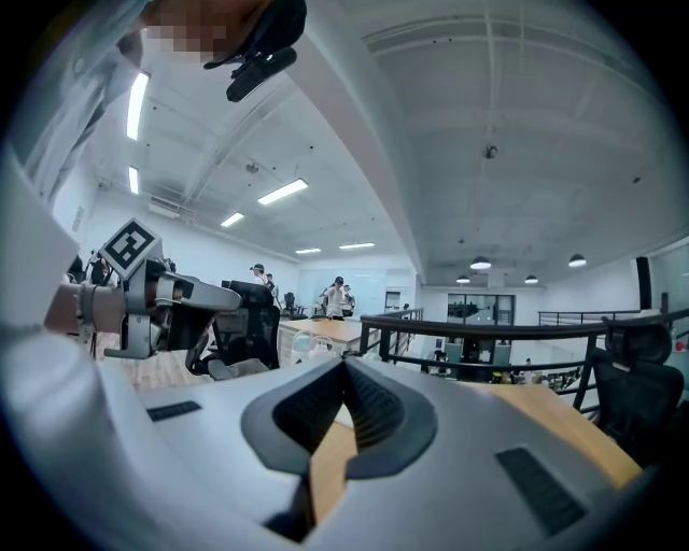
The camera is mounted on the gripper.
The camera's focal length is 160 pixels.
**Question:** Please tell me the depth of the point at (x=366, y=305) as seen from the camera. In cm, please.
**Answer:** Somewhere near 549.5 centimeters.

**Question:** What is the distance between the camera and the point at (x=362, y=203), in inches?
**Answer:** 164.3 inches or so.

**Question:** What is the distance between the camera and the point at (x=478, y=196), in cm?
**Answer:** Looks like 272.4 centimeters.

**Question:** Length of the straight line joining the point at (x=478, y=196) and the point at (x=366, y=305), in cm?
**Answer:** Roughly 446.2 centimeters in a straight line.

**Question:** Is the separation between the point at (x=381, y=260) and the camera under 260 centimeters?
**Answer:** no

